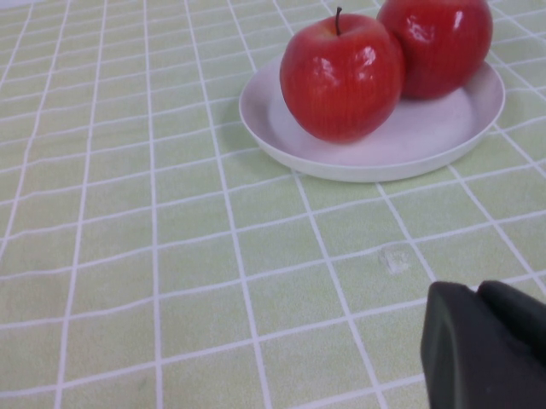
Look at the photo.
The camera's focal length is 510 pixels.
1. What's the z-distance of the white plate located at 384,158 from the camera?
34.2 cm
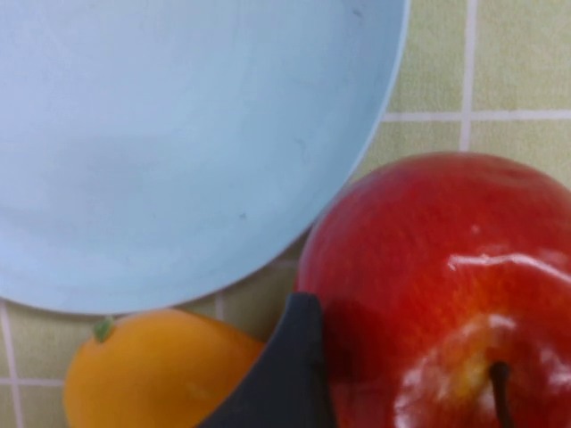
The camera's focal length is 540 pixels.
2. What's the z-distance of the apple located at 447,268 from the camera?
10.0 cm
